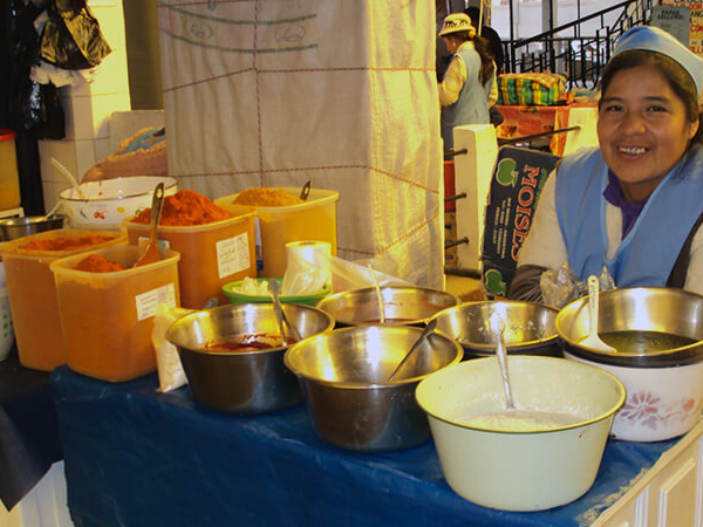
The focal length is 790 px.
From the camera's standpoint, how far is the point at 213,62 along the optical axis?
3166 mm

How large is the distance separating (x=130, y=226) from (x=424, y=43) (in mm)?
1735

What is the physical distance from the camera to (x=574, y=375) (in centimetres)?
136

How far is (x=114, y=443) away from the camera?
75.7 inches

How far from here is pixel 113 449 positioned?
6.35ft

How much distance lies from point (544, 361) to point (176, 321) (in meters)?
0.84

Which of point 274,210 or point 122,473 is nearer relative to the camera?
point 122,473

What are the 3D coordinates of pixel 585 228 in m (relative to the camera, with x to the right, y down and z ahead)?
(0.70, -0.10, 2.34)

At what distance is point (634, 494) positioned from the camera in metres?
1.30

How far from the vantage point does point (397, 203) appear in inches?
127

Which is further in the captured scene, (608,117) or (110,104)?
(110,104)

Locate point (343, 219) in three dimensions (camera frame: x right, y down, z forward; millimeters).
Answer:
(-30, -175, 3136)

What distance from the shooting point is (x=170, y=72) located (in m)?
3.29

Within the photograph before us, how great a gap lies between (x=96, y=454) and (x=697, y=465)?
55.6 inches

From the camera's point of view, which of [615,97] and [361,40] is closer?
[615,97]

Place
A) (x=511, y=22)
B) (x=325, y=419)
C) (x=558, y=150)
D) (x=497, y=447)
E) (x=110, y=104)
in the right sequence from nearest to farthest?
(x=497, y=447) < (x=325, y=419) < (x=110, y=104) < (x=558, y=150) < (x=511, y=22)

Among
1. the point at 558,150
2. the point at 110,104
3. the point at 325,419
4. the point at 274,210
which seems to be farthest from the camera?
the point at 558,150

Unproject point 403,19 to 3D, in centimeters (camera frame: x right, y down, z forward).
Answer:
(21, -98, 314)

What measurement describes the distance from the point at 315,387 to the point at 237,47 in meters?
2.05

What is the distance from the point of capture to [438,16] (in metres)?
10.2

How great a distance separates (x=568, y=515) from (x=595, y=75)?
11735mm

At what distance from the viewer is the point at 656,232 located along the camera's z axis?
7.00 ft

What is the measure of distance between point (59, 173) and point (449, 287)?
2586 mm
